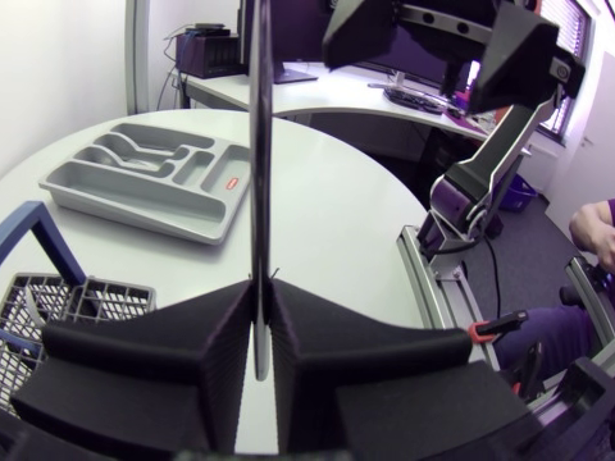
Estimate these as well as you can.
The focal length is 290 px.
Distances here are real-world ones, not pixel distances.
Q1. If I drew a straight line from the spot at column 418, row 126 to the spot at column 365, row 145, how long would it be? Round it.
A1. The distance from the spot at column 418, row 126 to the spot at column 365, row 145 is 0.5 m.

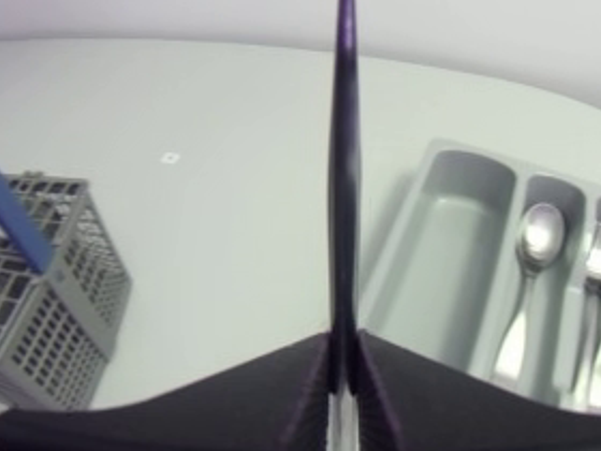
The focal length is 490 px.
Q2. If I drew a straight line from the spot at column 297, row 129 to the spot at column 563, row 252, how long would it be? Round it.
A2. The distance from the spot at column 297, row 129 to the spot at column 563, row 252 is 0.3 m.

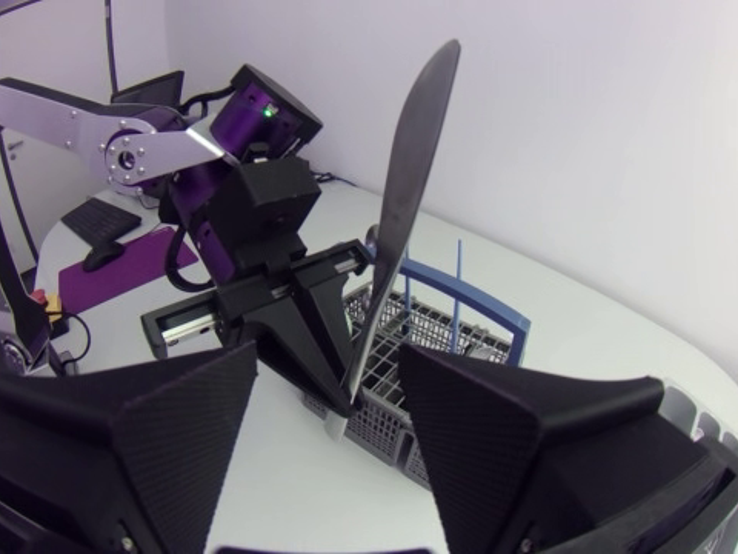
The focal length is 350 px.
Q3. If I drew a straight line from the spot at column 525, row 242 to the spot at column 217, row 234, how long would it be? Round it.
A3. The distance from the spot at column 525, row 242 to the spot at column 217, row 234 is 0.7 m.

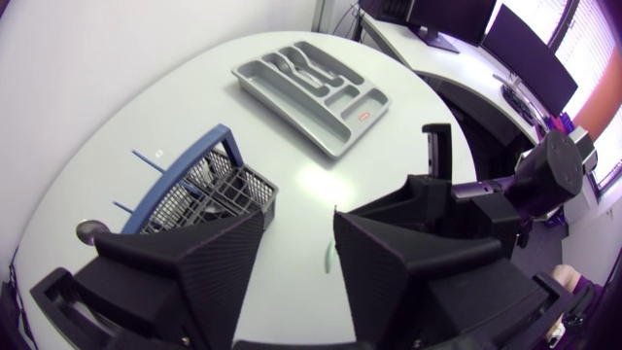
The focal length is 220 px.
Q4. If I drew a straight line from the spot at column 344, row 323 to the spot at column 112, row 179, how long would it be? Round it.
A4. The distance from the spot at column 344, row 323 to the spot at column 112, row 179 is 0.6 m.

